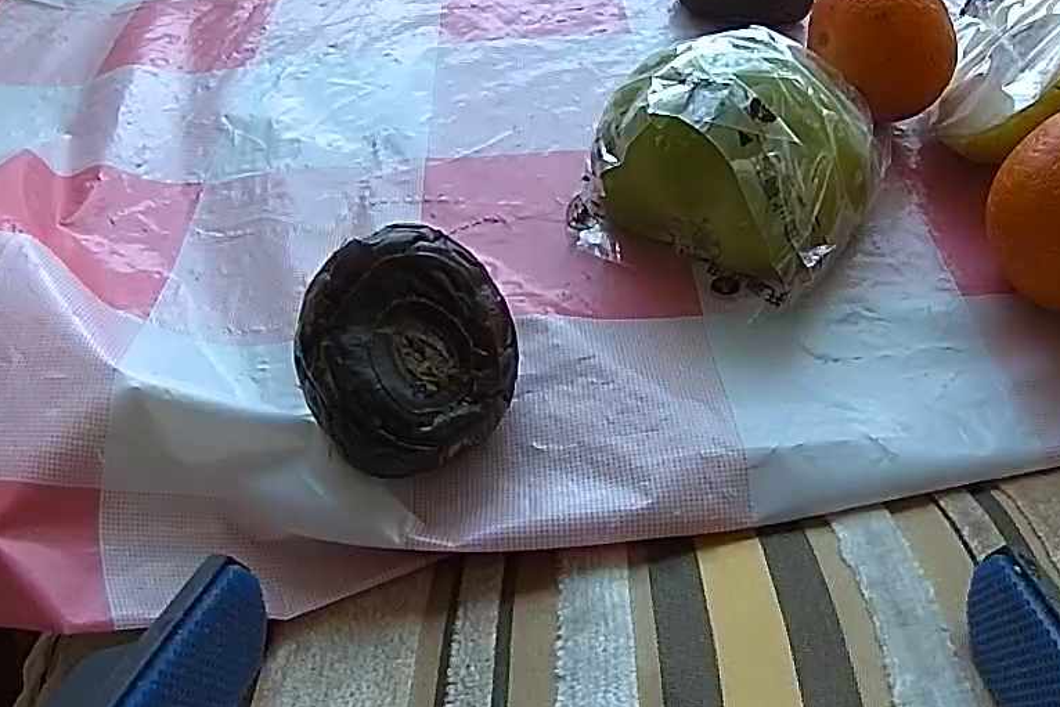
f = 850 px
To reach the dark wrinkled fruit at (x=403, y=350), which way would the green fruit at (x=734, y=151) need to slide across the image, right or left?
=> Left
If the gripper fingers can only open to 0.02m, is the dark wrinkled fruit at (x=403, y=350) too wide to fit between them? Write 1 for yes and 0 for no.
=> 1
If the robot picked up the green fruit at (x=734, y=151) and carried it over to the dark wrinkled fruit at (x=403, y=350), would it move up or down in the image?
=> Down
